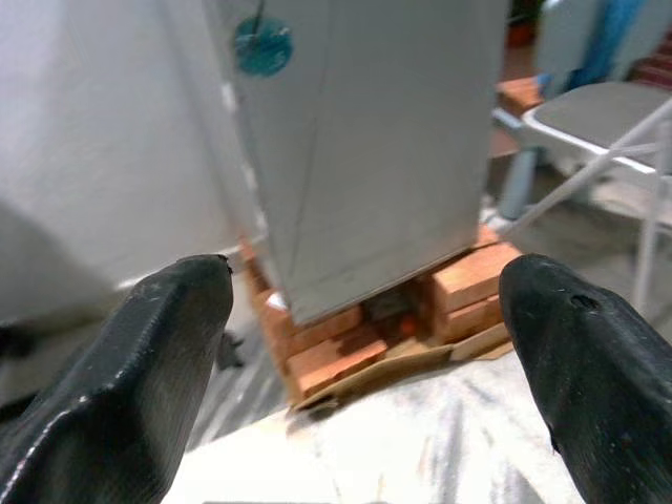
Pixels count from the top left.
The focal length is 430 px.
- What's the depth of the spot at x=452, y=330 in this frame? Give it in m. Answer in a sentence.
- The distance from the camera to the spot at x=452, y=330 is 0.926 meters.
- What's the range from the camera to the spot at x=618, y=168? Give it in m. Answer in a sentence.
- Seen from the camera, the spot at x=618, y=168 lies at a depth of 0.822 meters.
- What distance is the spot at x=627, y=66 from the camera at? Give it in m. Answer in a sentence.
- The spot at x=627, y=66 sits 1.061 meters from the camera.
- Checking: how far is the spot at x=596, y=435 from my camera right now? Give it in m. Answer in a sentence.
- The depth of the spot at x=596, y=435 is 0.068 meters.
